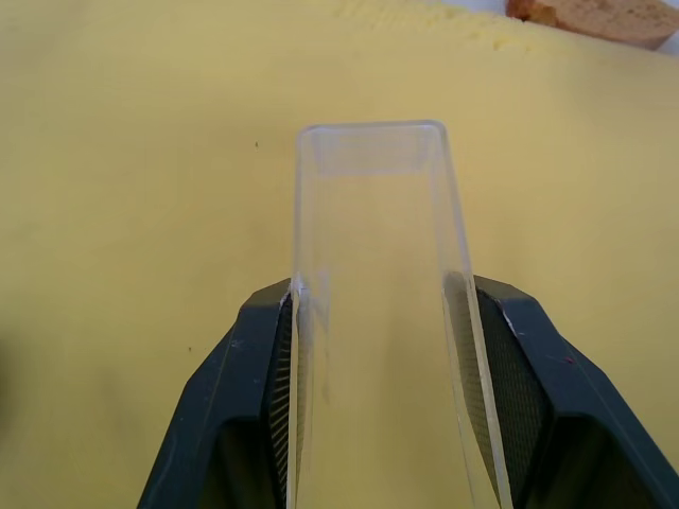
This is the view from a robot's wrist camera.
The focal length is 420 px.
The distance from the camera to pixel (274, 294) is 83 mm.
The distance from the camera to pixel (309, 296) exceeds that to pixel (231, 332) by 21 mm.
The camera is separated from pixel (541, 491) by 64 mm.
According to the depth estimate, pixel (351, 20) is 255 mm from the camera.
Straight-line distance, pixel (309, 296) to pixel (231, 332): 25 mm.
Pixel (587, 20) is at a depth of 279 mm.
